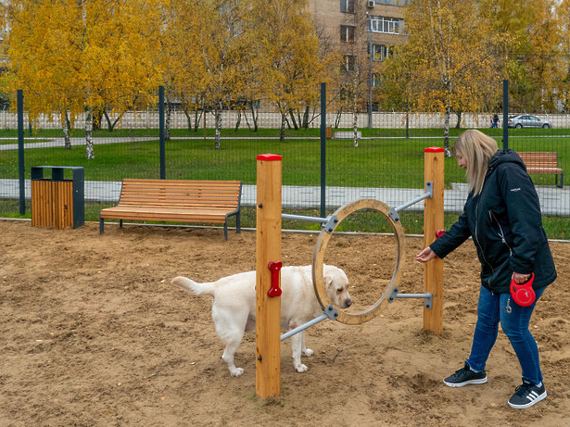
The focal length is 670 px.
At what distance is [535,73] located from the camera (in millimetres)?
50539

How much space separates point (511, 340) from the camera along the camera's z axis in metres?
4.26

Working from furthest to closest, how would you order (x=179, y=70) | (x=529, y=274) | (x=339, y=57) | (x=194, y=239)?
1. (x=339, y=57)
2. (x=179, y=70)
3. (x=194, y=239)
4. (x=529, y=274)

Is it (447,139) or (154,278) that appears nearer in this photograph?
(154,278)

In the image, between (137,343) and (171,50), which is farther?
(171,50)

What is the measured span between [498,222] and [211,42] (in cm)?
2840

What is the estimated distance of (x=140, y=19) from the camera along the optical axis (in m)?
23.8

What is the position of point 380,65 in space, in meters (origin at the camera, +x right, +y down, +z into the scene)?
(6.35, -9.86, 44.67)

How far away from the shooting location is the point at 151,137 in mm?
13662

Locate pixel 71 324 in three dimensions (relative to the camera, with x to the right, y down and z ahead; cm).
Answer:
(-192, 100, 608)

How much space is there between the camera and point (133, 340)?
18.6ft

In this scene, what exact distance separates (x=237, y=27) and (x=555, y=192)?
22484mm

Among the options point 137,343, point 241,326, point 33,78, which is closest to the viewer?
point 241,326

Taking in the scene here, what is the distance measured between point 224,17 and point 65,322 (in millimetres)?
28328

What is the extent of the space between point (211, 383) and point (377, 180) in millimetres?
10873

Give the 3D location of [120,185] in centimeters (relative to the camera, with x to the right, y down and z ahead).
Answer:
(-396, -67, 1623)

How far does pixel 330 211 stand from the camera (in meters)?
12.0

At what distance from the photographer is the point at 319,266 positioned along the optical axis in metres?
4.42

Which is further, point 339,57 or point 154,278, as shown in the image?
point 339,57

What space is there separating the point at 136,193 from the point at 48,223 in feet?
4.90

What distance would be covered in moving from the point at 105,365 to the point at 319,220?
1971mm

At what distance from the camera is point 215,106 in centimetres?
3112

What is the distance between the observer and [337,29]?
59.1 meters
